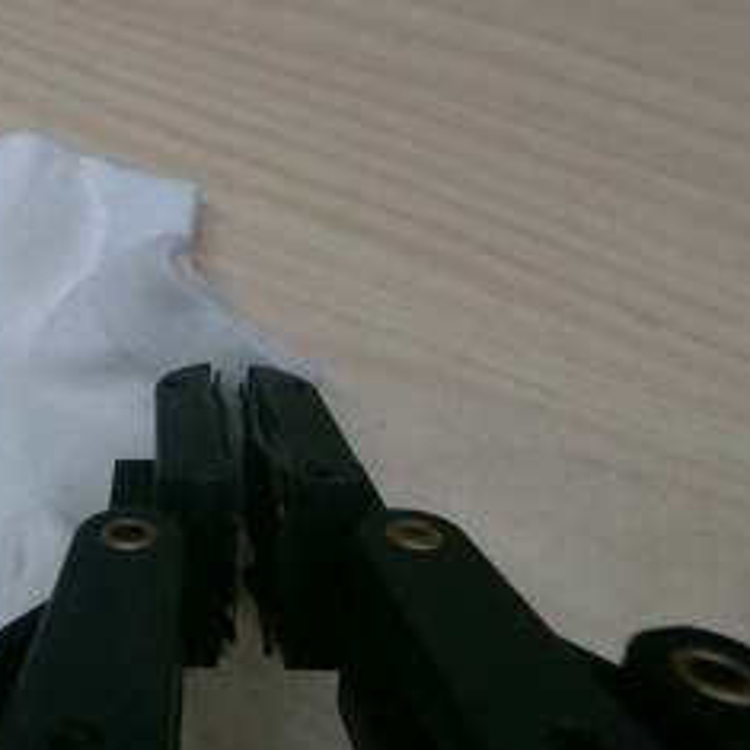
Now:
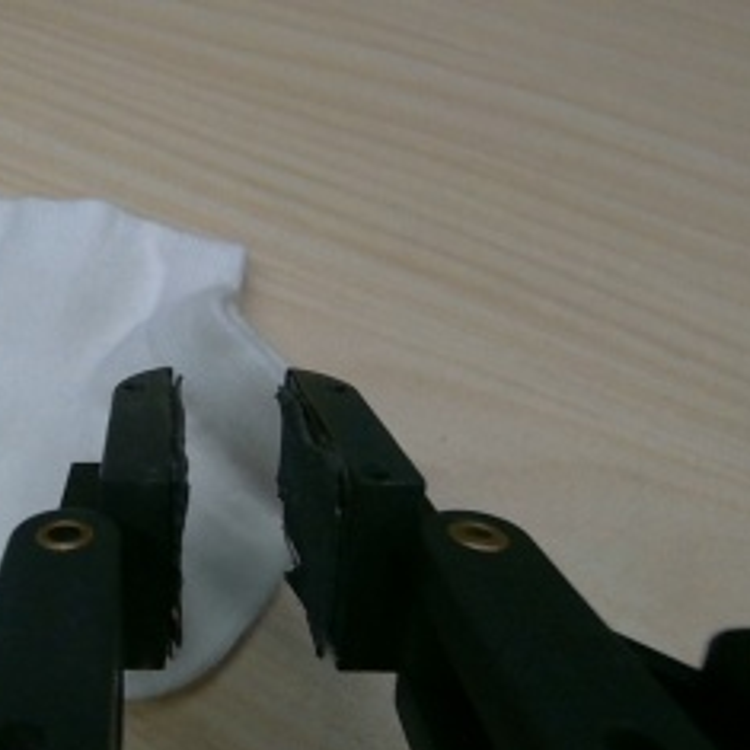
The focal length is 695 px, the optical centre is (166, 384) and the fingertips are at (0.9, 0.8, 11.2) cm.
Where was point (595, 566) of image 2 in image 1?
[543, 564]
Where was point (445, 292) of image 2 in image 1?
[392, 254]
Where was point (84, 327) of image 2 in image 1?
[20, 285]
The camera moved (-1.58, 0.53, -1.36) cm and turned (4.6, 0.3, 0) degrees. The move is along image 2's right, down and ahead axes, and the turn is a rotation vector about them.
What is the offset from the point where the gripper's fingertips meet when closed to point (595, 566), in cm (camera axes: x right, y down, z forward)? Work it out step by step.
Same point in image 1: (543, 564)
Lens distortion: small
Corrected for the turn = (543, 564) rotated by (-4.6, -0.3, 0) degrees = (547, 624)
Disparity in y = 624 - 566 = 58 px
Pixels from centre = 624 - 384 = 240 px
Depth = (focal length * move down - pixels from centre * move ahead) / disparity = (695 * 0.53 - 240 * (-1.36)) / 58 = (368.35 - (-326.4)) / 58 = 694.75 / 58 = 12.0 cm
Right of the camera = (x - centre x) * depth / focal length = (595 - 166) * 12.0 / 695 = 7.4 cm
Down from the camera = (y - centre y) * depth / focal length = (566 - 384) * 12.0 / 695 = 3.1 cm
From the fingertips = (right, down, depth) - fingertips = (7.4, 3.1, 12.0) - (0.9, 0.8, 11.2) = (6.5, 2.3, 0.8) cm
Between the fingers? no
